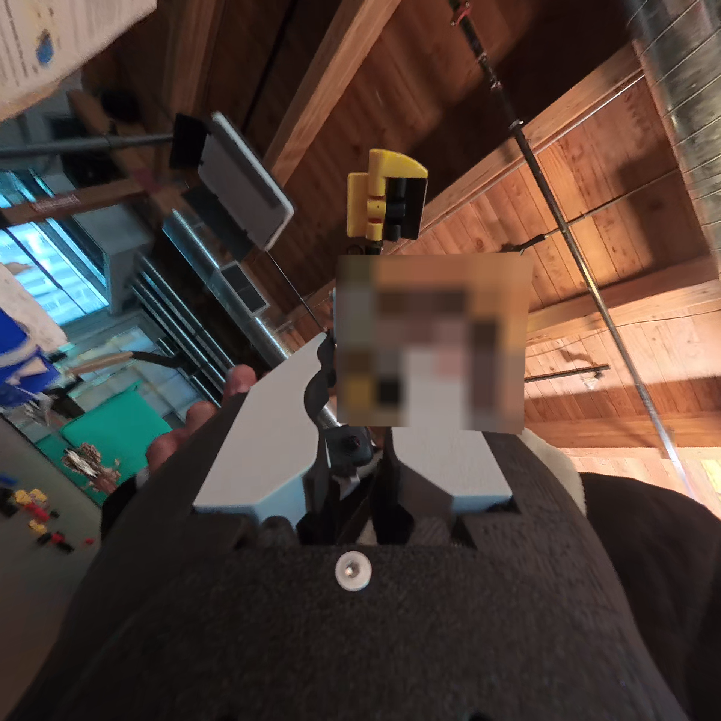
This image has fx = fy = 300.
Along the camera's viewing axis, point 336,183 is 2.97 m out.
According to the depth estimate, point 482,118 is 2.08 m from the camera.
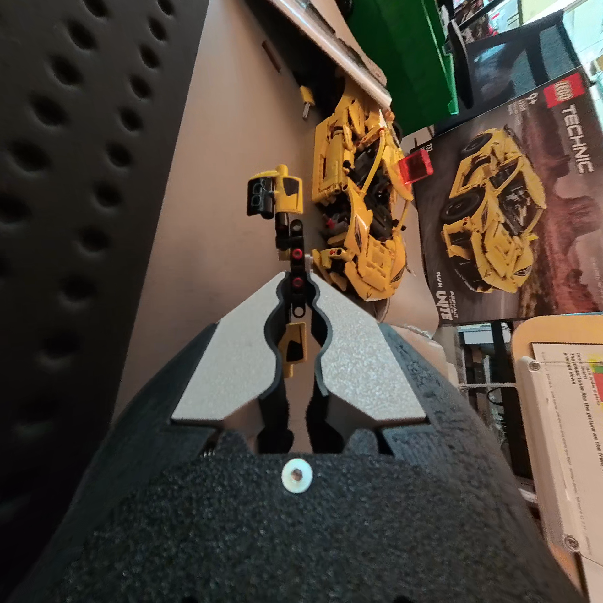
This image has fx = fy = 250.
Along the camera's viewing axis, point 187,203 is 0.16 m out.
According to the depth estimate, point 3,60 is 0.09 m from the camera.
